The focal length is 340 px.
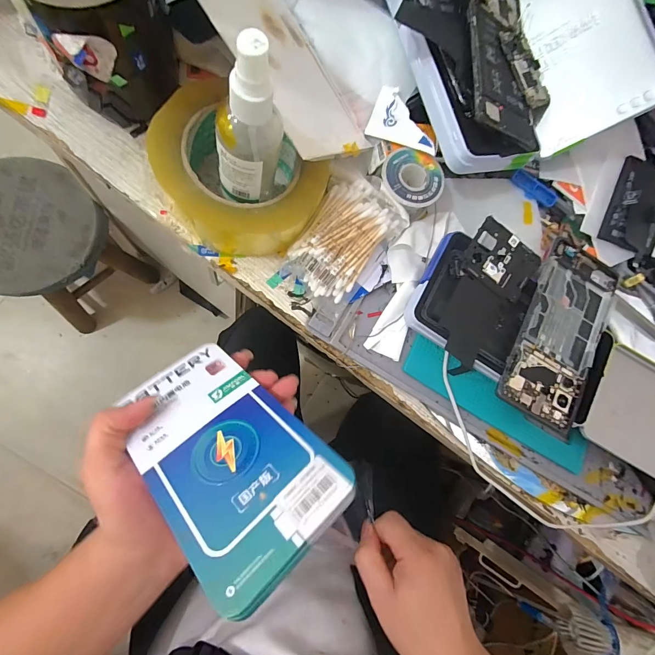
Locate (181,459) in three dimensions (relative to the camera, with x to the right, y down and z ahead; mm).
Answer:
(-92, 83, 213)

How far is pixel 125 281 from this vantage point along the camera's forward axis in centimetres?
90.9

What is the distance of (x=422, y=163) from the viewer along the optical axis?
287mm

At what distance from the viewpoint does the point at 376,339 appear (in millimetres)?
288

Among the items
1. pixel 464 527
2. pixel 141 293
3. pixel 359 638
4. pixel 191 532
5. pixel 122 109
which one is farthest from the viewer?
pixel 141 293

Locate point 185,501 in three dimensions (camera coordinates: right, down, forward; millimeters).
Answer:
(-81, 99, 193)

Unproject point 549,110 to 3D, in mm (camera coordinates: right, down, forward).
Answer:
(208, -204, 320)

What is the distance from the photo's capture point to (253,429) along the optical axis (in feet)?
0.727

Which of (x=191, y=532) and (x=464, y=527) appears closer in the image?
(x=191, y=532)

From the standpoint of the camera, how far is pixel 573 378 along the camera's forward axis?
0.961ft

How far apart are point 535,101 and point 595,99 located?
0.193ft

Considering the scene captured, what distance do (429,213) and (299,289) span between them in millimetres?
143

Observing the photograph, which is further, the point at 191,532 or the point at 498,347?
the point at 498,347

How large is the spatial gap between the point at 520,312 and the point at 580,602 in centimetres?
40.6

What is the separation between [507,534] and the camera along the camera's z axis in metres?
0.680

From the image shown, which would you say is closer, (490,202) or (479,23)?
(479,23)

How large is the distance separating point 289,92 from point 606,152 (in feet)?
1.056

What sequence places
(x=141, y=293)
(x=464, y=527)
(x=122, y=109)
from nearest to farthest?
(x=122, y=109), (x=464, y=527), (x=141, y=293)

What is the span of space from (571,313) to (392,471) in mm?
385

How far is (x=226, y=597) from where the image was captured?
159 millimetres

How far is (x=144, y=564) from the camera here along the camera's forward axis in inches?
8.60

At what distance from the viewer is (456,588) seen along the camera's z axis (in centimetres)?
28.5

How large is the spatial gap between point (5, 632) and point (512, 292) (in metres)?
0.420
